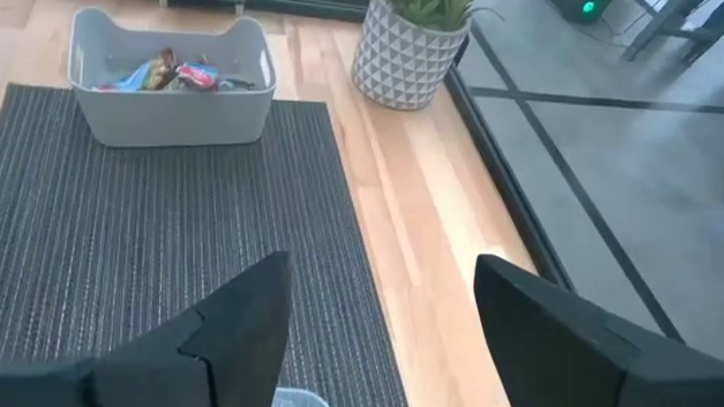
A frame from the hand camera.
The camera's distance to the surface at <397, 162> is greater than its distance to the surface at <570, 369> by 485 millimeters.
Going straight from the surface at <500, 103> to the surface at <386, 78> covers 1826 millimeters.
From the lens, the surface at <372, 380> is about 378 millimeters away.
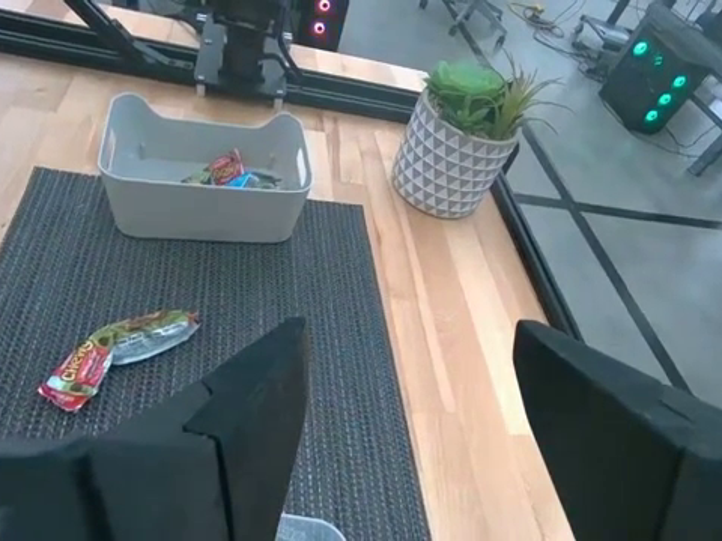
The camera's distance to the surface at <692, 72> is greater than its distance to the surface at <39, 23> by 2483 millimeters.
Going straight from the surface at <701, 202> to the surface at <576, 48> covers 1844 millimeters.
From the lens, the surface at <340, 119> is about 736 millimeters away.
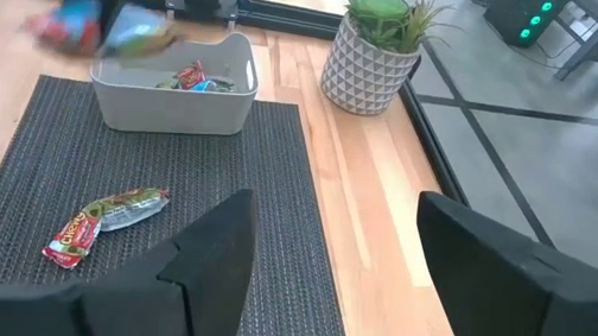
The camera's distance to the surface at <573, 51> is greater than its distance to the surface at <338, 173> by 2777 millimeters.
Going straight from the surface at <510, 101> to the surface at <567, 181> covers 701 millimeters.
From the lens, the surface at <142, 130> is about 485 millimeters away.
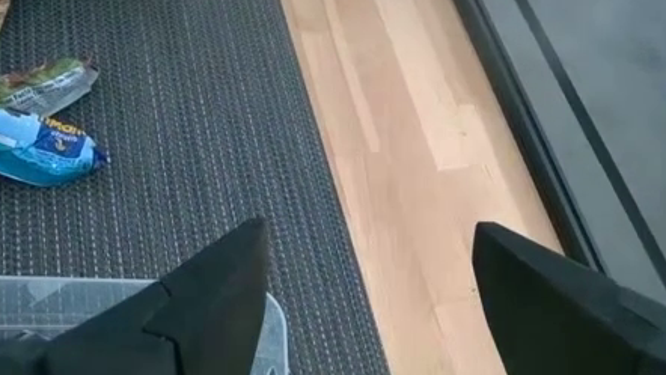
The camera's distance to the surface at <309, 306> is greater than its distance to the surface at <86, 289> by 101 millimeters.
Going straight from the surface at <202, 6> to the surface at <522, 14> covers 1879 millimeters.
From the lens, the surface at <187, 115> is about 373 millimeters away.
